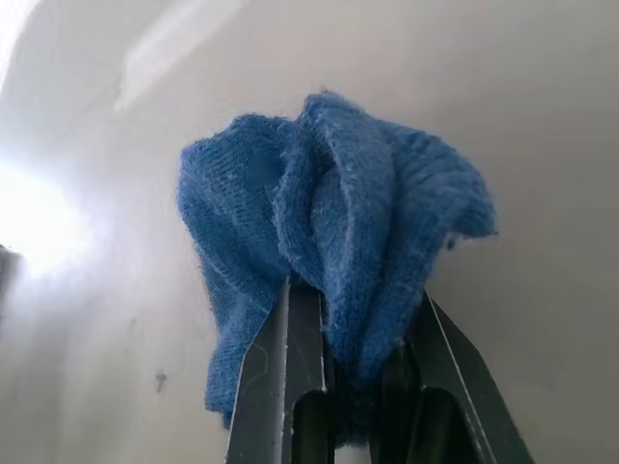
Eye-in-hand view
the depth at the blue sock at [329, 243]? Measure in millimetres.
Approx. 70 mm.
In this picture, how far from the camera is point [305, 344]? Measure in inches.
Approx. 2.4 in.
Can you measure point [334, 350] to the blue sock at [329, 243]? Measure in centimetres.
Approx. 1.9 cm.
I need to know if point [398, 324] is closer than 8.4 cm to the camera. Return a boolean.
True
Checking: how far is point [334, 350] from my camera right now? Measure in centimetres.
Approx. 6.3 cm.
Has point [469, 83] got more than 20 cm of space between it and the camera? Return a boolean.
False
